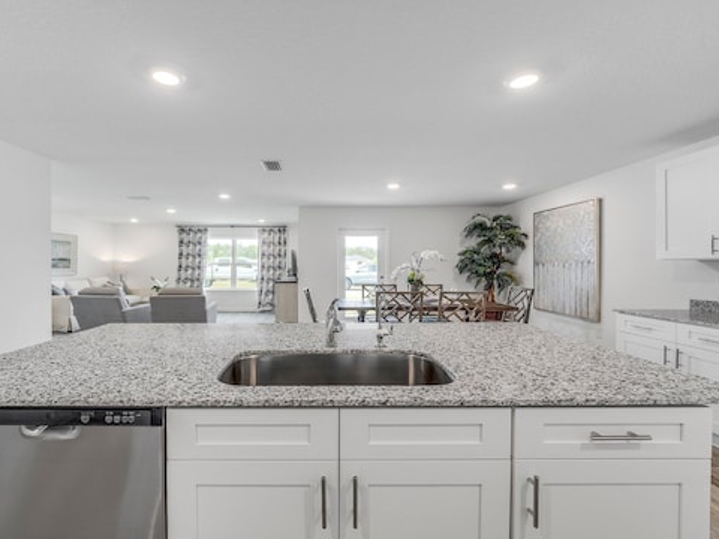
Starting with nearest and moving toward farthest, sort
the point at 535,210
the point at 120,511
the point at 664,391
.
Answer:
the point at 120,511, the point at 664,391, the point at 535,210

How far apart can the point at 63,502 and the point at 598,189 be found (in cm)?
528

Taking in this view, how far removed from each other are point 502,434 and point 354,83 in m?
1.88

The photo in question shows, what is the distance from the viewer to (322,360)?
1767 millimetres

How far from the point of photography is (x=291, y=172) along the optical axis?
14.4 feet

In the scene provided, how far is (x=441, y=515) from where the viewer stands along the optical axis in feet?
3.84

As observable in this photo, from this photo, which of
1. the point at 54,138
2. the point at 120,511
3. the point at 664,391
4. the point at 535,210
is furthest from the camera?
the point at 535,210

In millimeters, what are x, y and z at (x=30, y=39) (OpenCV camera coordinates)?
(-1469, -1027, 1685)

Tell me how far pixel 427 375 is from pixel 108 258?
9824 millimetres

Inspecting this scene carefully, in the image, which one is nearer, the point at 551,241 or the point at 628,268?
the point at 628,268

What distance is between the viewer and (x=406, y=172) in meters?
4.50

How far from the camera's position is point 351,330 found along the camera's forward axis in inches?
88.2

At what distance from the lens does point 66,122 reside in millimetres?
2705

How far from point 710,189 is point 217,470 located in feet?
11.9

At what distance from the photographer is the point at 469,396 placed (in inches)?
46.9

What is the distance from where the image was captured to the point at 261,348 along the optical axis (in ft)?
5.74

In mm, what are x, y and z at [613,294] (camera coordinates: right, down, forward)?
(2644, 261, 4582)

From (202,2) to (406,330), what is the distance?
1.77 meters

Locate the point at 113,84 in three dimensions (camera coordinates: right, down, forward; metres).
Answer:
(-1.38, -1.03, 2.15)

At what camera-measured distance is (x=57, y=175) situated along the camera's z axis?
4.35 meters

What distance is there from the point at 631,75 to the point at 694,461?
195 centimetres

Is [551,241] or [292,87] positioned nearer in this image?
[292,87]

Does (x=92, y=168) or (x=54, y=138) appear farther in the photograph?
(x=92, y=168)
